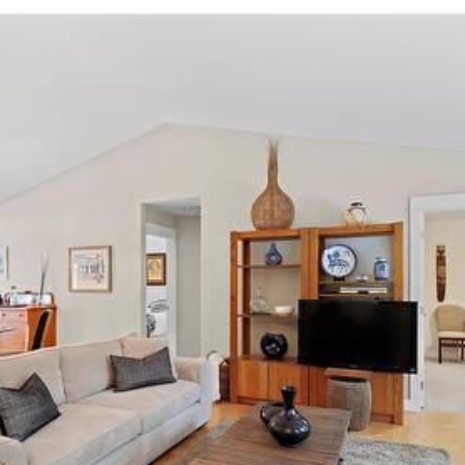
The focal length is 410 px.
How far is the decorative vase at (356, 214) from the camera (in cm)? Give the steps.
Opposite edges: (344, 214), (368, 214)
True span ≈ 23.0 cm
Apparent span = 368 - 344 = 24 px
Depth = focal length · true span / apparent span = 410 · 23.0 / 24 = 392.9 cm
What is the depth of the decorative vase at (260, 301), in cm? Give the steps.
Opposite edges: (259, 287), (259, 313)
True span ≈ 28.6 cm
Apparent span = 313 - 287 = 26 px
Depth = focal length · true span / apparent span = 410 · 28.6 / 26 = 451.0 cm
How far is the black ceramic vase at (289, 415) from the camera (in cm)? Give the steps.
Opposite edges: (289, 385), (289, 447)
True span ≈ 32.7 cm
Apparent span = 447 - 385 = 62 px
Depth = focal length · true span / apparent span = 410 · 32.7 / 62 = 216.2 cm
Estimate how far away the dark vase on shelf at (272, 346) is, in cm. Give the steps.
Opposite edges: (259, 346), (288, 346)
True span ≈ 30.5 cm
Apparent span = 288 - 259 = 29 px
Depth = focal length · true span / apparent span = 410 · 30.5 / 29 = 431.2 cm
